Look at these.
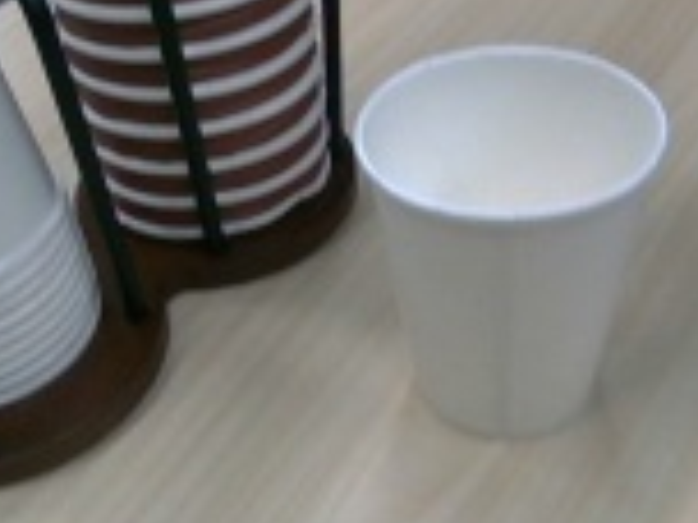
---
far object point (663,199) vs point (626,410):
Point (663,199)
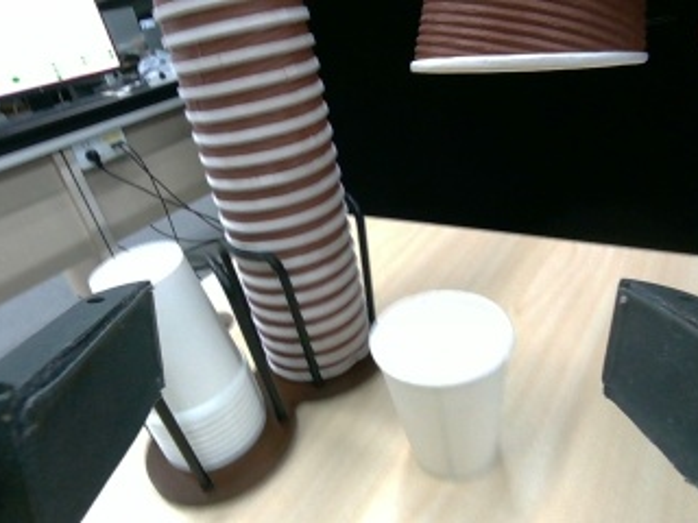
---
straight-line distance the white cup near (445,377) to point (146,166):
163.2 centimetres
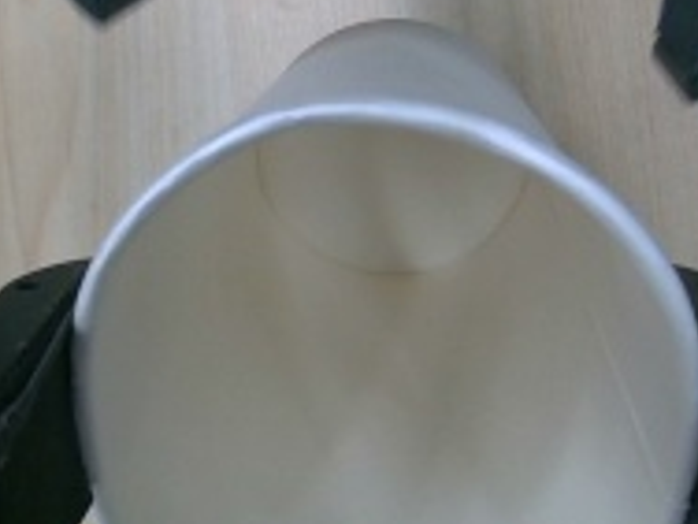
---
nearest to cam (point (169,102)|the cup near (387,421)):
The cup near (387,421)
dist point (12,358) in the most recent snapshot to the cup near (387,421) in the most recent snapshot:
6.3 centimetres
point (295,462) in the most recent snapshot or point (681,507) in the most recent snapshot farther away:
Point (295,462) in the most recent snapshot
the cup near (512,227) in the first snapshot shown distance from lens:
22.3 centimetres
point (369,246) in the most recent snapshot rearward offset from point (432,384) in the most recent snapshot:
3.8 centimetres
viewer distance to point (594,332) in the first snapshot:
26.7 centimetres
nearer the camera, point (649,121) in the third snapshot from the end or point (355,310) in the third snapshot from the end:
Point (649,121) in the third snapshot from the end
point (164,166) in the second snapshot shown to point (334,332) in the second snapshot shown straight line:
154.8 centimetres
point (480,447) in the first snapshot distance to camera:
28.7 centimetres
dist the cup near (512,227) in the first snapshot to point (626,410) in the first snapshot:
9.6 centimetres
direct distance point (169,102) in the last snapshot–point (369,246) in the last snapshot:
9.2 centimetres
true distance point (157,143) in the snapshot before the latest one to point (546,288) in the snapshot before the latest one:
156.0 centimetres
